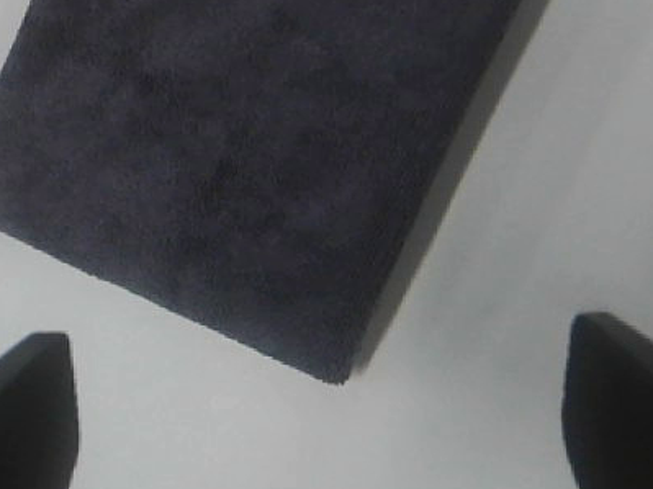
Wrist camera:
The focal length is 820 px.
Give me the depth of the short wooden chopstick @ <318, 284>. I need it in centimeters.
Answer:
I don't see any short wooden chopstick in this image.
What is the distance between the camera and the spot at <521, 161>, in centimeters?
Answer:
23.9 cm.
Point to the towel.
Answer:
<262, 85>
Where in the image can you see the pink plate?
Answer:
This photo doesn't show any pink plate.
